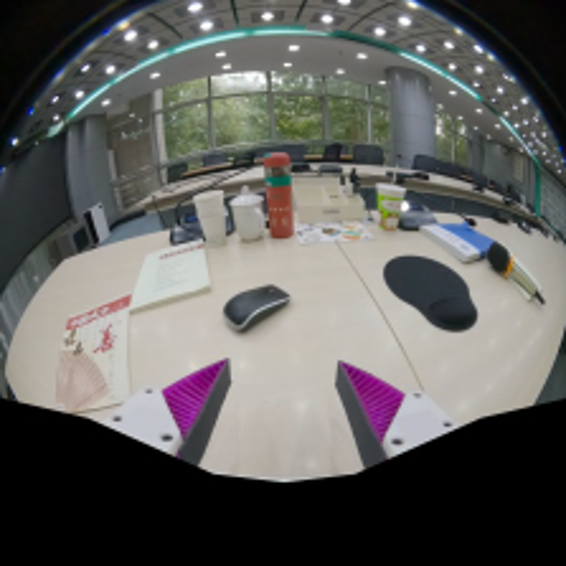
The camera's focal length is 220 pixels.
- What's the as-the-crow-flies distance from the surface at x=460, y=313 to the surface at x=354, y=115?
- Approximately 19.9ft.
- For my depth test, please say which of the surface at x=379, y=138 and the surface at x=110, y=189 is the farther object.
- The surface at x=379, y=138.
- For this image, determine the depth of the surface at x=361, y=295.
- Approximately 1.2ft.
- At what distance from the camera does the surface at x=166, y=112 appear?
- Approximately 11.2ft.
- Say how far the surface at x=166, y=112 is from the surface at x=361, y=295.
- Approximately 19.0ft.
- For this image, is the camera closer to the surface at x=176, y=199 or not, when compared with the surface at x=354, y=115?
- Yes.
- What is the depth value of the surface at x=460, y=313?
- Approximately 1.0ft.
